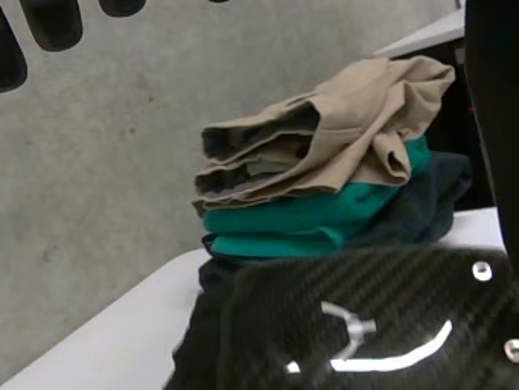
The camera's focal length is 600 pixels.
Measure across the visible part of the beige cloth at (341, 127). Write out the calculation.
Real span: about 23.2 cm
Opposite edges: (204, 147), (434, 114)
Span in pixels = sqrt((434 - 204)^2 + (147 - 114)^2) = 232 px
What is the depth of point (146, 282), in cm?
88.7
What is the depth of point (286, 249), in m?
0.57
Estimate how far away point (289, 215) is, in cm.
55.6
